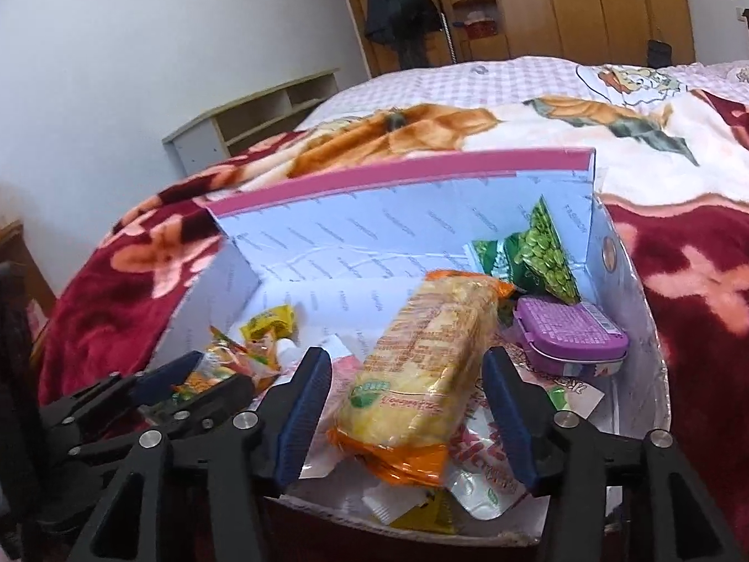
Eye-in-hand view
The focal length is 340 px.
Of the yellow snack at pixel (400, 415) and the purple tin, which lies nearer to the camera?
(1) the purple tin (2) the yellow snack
2
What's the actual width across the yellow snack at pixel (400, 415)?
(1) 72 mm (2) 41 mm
2
